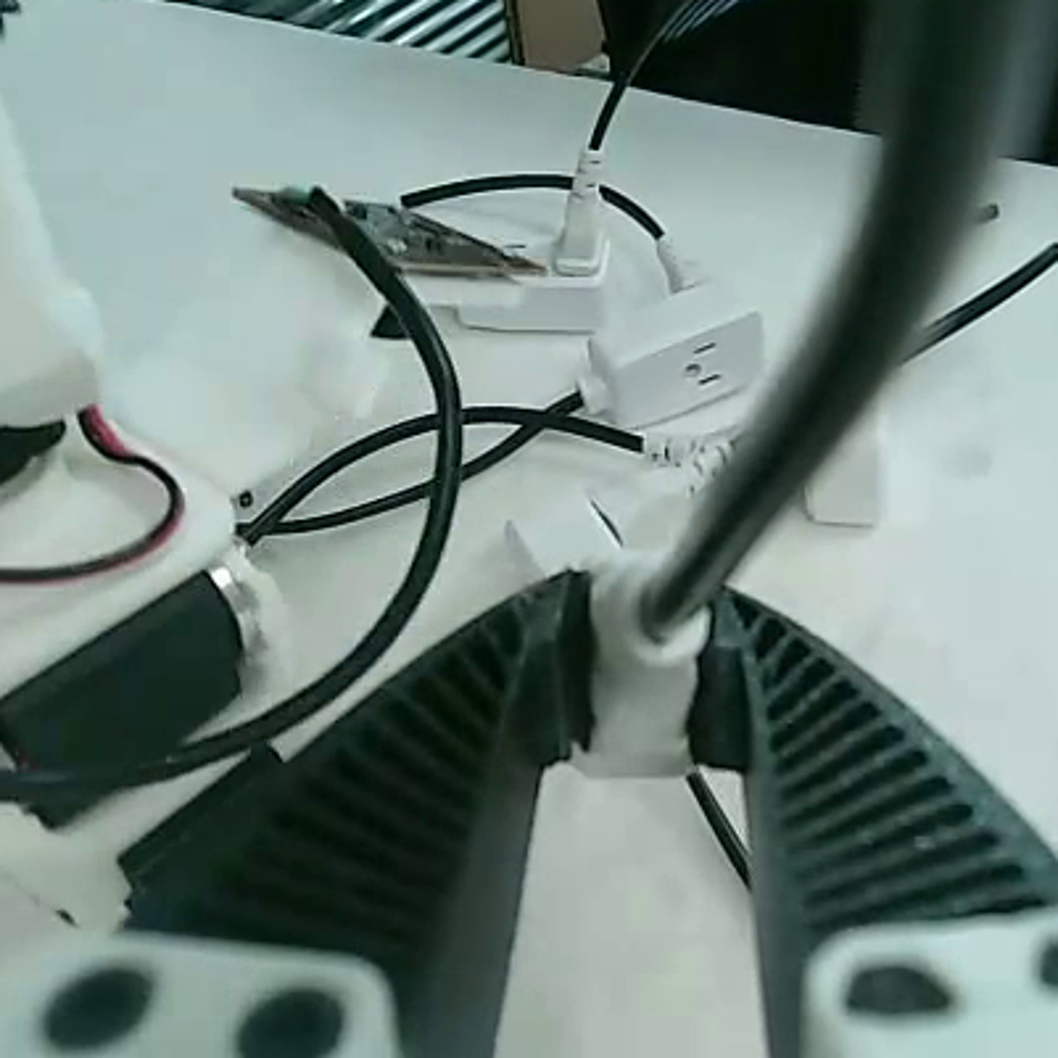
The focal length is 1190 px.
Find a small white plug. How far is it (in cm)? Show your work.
Position in the image: (581, 225)
Edges: (579, 159), (579, 275)
Size in the image = 275 - 159 = 116 px
True size ≈ 3.5 cm
Distance from the camera = focal length × true size / size in the image = 1190 × 3.5 / 116 = 35.9 cm
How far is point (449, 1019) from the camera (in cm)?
8.3
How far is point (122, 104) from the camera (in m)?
0.51
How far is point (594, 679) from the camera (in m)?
0.13
